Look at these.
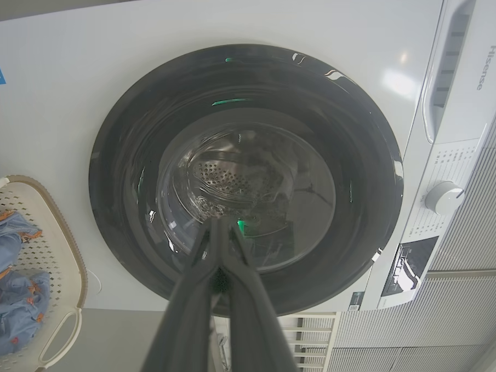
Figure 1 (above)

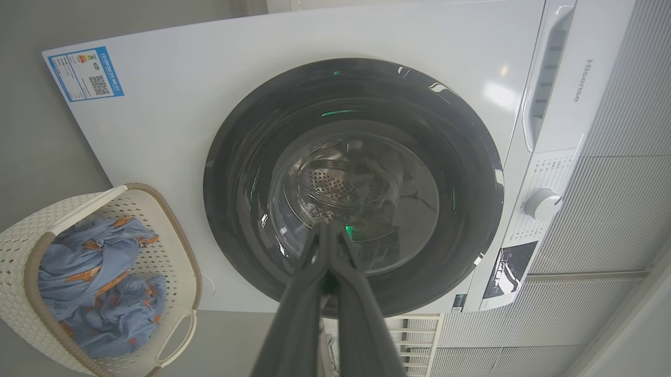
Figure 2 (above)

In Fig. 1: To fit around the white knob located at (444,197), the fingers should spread 0.05 m.
